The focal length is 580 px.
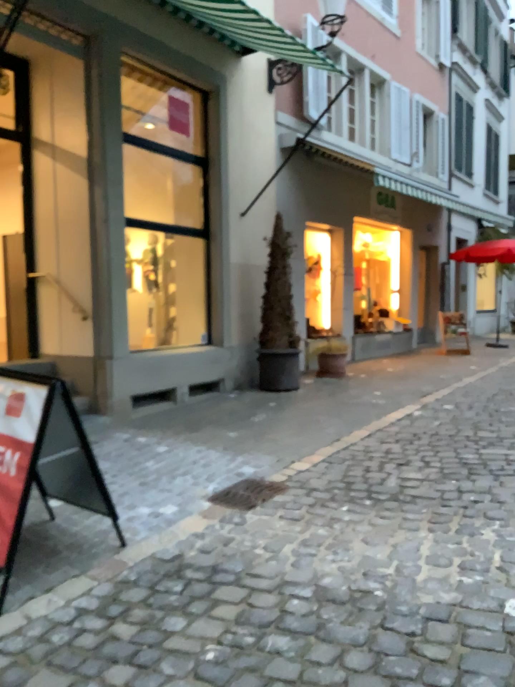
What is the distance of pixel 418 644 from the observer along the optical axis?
2.08 metres

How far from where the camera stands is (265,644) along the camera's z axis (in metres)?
2.16

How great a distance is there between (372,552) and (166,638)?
113 cm

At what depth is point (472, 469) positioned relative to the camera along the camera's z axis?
4051mm

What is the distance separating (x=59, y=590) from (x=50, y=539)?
1.73 ft

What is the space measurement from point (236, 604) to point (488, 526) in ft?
4.87

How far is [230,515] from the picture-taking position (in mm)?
3484

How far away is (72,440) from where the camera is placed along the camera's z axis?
3.98m

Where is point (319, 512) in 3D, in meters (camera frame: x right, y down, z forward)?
(0.38, 1.07, 3.49)

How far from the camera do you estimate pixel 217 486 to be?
13.0 ft

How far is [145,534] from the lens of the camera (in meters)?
3.25

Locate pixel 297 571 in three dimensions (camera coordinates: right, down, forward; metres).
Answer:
(0.20, 1.11, 2.73)

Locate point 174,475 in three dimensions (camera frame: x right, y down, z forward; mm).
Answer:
(-592, 1003, 4168)

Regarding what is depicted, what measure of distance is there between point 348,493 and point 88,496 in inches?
64.7

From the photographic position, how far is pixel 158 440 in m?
4.99

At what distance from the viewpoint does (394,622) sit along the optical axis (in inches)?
87.8
